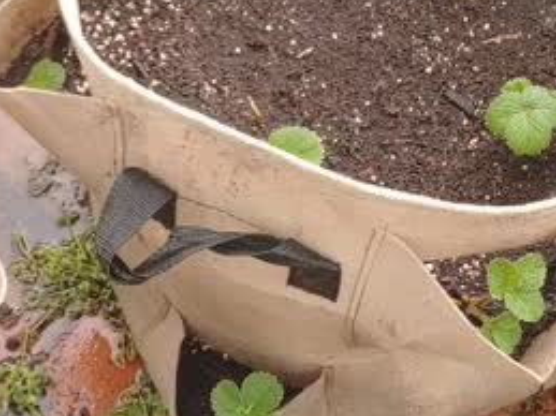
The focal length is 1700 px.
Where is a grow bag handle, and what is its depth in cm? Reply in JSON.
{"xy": [189, 241], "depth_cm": 96.5}
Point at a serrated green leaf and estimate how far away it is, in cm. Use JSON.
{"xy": [527, 116], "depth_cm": 102.3}
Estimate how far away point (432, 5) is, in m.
1.131
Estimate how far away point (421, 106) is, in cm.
108.3
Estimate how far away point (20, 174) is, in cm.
125.2
